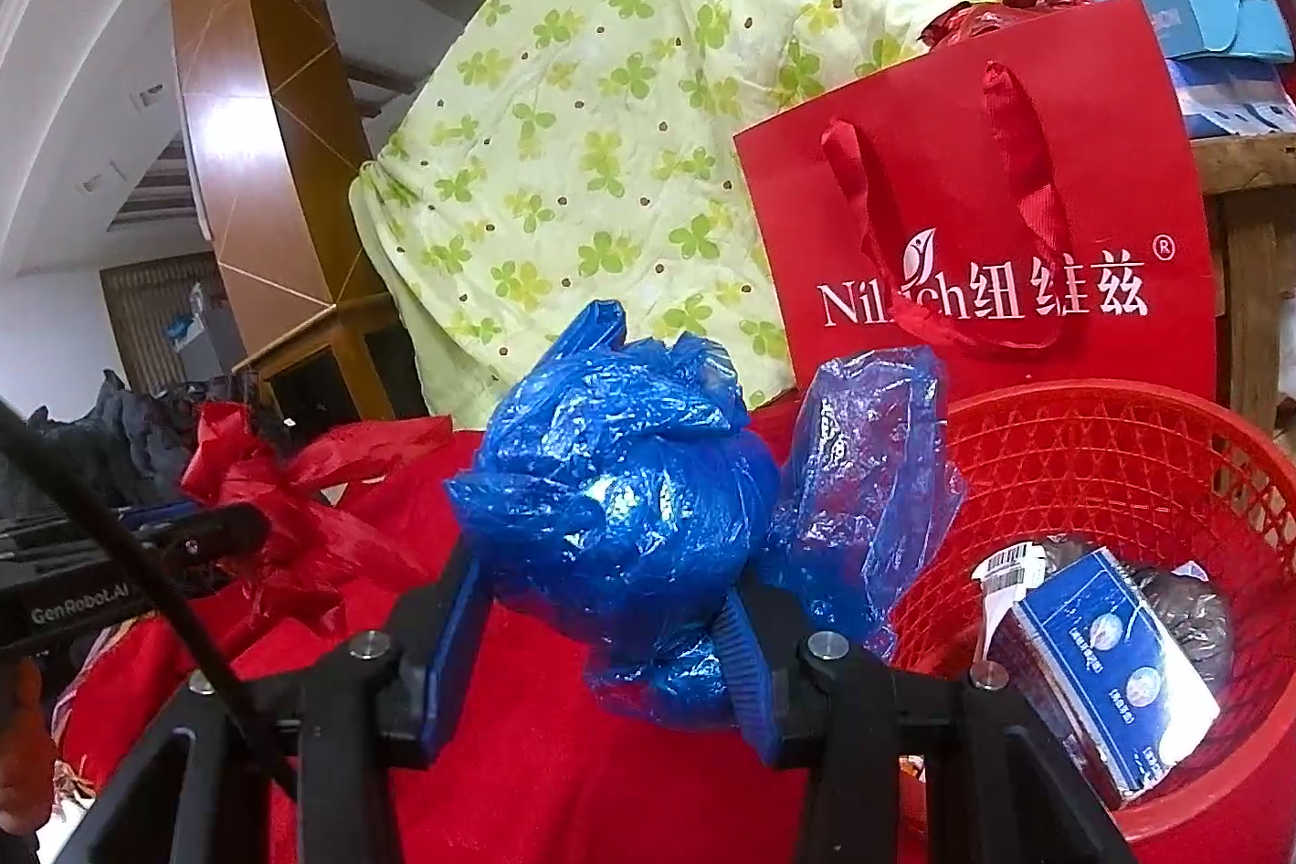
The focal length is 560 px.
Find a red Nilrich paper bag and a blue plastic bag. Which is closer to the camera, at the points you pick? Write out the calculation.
Red Nilrich paper bag: at (995, 200), depth: about 24.5 cm
Blue plastic bag: at (615, 501), depth: about 9.5 cm
Compare the depths: 9.5 < 24.5
Closer to the camera: blue plastic bag
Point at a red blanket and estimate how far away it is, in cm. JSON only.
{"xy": [559, 815], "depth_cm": 25.0}
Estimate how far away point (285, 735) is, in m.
0.06
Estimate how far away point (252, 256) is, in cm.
120.3
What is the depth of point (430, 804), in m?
0.28
